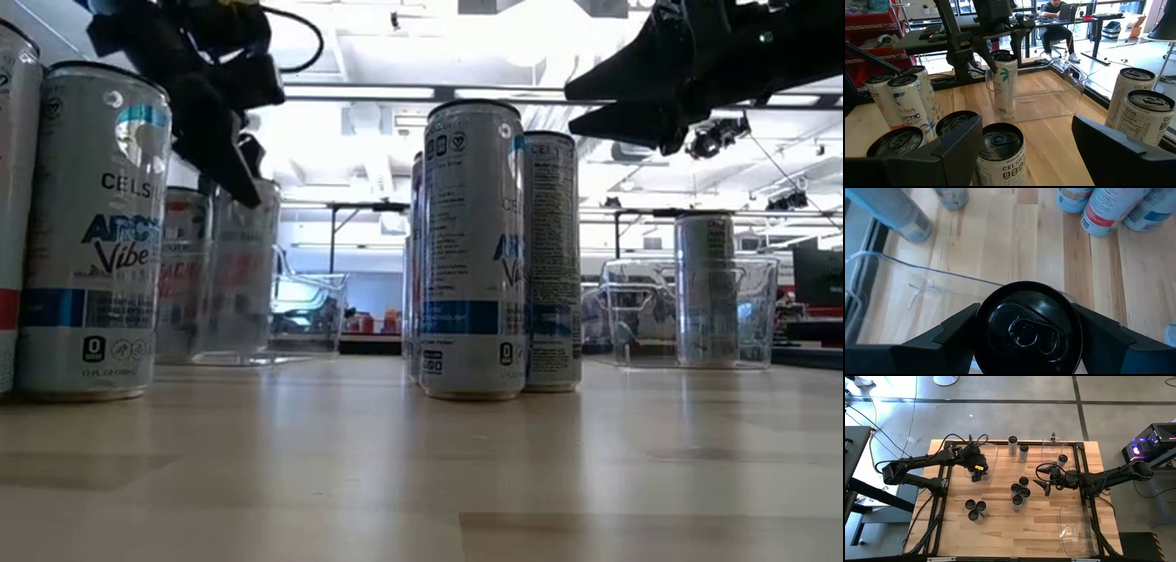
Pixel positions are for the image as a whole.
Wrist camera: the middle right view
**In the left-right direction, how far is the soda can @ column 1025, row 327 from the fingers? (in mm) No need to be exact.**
left: 3

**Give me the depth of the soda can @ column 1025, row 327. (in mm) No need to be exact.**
86

